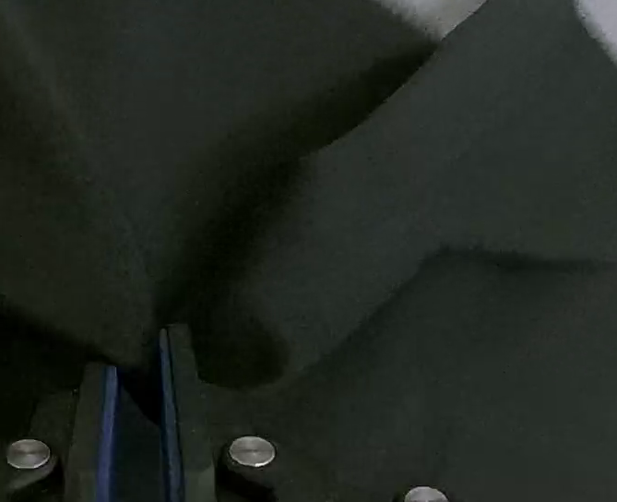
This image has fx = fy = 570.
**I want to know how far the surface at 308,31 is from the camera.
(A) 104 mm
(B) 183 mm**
B

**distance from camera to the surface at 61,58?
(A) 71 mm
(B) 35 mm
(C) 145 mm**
C

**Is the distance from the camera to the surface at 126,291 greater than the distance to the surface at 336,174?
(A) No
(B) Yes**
A

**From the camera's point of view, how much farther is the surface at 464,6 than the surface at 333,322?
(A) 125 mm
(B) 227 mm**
A

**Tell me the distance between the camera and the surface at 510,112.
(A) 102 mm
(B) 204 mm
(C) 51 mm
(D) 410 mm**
B

